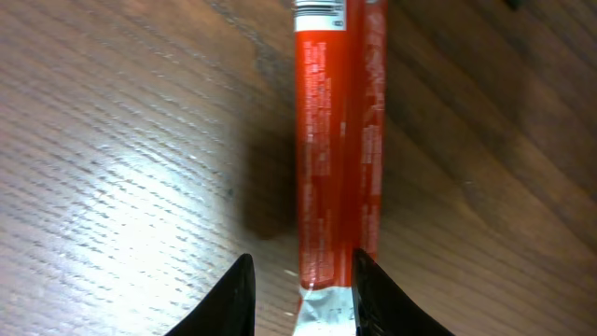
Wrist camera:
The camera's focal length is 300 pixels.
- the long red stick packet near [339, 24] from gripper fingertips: 78 mm.
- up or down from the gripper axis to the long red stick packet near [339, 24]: Up.
